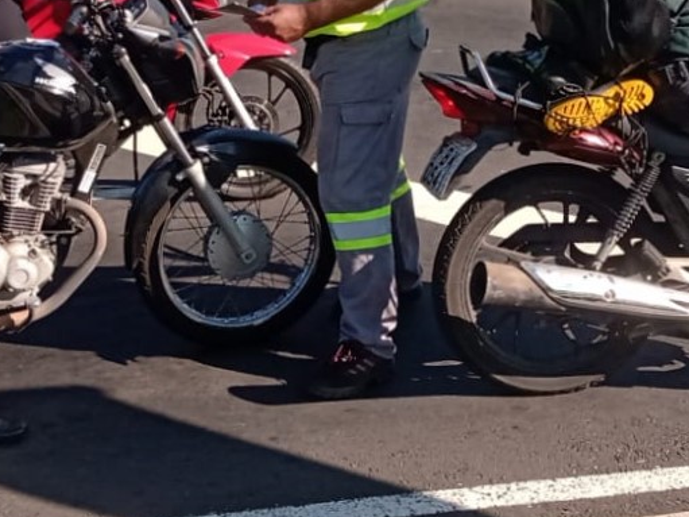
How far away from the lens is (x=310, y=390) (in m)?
4.76

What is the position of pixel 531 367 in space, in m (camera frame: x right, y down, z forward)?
(0.55, 0.32, 4.76)

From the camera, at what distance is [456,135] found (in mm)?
4670

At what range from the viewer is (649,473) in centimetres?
429

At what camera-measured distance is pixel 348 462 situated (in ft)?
14.2

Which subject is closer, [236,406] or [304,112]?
[236,406]

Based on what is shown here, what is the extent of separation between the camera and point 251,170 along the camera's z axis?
5.07 m

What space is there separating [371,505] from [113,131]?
149 cm

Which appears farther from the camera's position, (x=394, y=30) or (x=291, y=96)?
(x=291, y=96)

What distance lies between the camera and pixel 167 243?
16.6 feet

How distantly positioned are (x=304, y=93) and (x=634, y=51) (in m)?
3.16

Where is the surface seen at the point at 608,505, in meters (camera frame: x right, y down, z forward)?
(0.66, 0.62, 4.09)

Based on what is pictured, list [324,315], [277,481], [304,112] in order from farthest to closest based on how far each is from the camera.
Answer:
[304,112], [324,315], [277,481]

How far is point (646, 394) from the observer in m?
4.83

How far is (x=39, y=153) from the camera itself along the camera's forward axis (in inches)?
182

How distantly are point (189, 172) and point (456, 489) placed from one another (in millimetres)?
1366

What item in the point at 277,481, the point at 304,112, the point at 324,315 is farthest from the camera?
the point at 304,112

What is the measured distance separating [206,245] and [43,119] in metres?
0.75

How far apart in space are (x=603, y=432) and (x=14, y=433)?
5.45 feet

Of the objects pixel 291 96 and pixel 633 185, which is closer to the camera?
pixel 633 185

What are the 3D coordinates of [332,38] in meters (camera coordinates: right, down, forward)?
(-0.03, -0.63, 4.52)

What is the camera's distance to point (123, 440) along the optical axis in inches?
177

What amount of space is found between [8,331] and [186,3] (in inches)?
68.7
